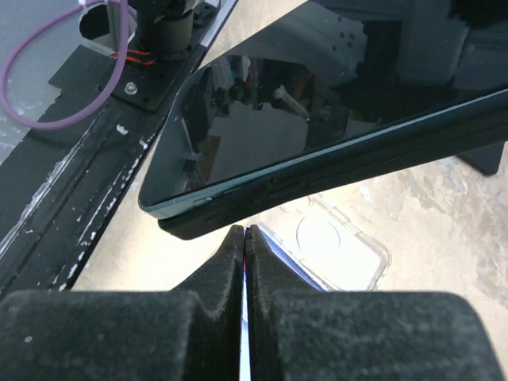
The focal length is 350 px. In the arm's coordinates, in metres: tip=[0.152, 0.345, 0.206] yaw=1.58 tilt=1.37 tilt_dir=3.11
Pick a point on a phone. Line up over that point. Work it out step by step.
Phone: at (357, 93)
Where the gripper would land: (244, 231)
Error right in the image: about 0.008 m
Error up in the image: about 0.000 m
Image right, in the arm's axes = (cos(yaw), sin(yaw)) = (cos(1.58), sin(1.58)) = (-0.009, 1.000)
Image up, in the arm's axes = (-sin(yaw), cos(yaw)) = (-1.000, -0.009)
Move = error right * image right + error up * image up = 0.008 * (-0.009, 1.000) + 0.000 * (-1.000, -0.009) = (0.000, 0.008) m
Goal = tip + move = (0.152, 0.345) + (0.000, 0.008) = (0.152, 0.353) m
Length of the move = sqrt(0.000^2 + 0.008^2) = 0.008 m
Already lined up (within 0.02 m)? 0.008 < 0.02, so yes
